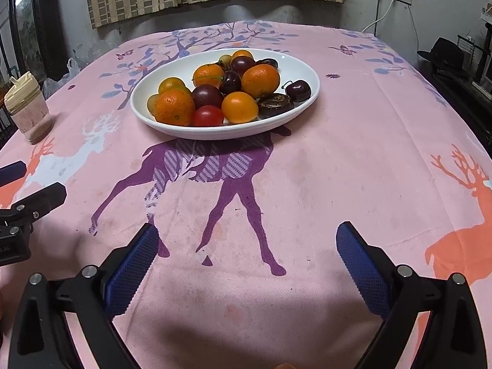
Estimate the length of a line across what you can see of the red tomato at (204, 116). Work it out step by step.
Real size ≈ 3.1 cm
Edges: (193, 116), (223, 116)
Size in the image = 223 − 193 = 30 px
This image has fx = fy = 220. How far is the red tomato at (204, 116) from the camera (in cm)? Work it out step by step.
Distance from the camera = focal length × real size / size in the image = 220 × 3.1 / 30 = 22.7 cm
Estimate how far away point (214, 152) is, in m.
0.224
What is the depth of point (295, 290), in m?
0.123
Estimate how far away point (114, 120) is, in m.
0.287
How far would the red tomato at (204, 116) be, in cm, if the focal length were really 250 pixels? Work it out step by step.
Distance from the camera = focal length × real size / size in the image = 250 × 3.1 / 30 = 25.8 cm
